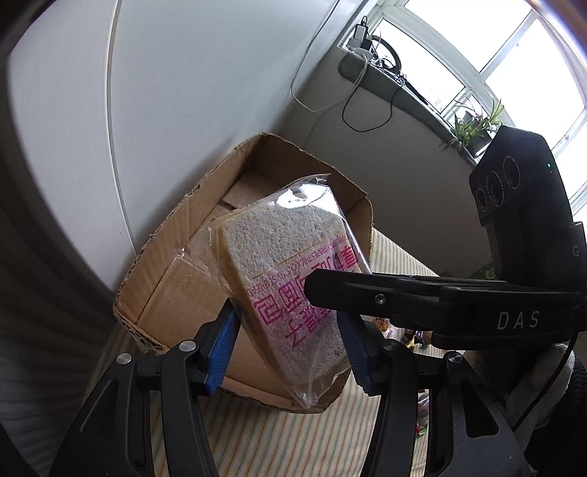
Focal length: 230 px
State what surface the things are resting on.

They are on a surface with a striped covering.

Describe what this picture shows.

A black robotic gripper holds a clear plastic packet with pink printing over an open cardboard box, with windows and a plant in the background.

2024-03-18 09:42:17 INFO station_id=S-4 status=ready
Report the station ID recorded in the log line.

S-4

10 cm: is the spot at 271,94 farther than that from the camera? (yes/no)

Yes

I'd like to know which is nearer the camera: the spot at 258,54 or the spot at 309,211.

The spot at 309,211

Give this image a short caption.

Gripper holding a packet over a box

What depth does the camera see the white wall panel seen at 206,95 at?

12.5 cm

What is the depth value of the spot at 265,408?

15.7 cm

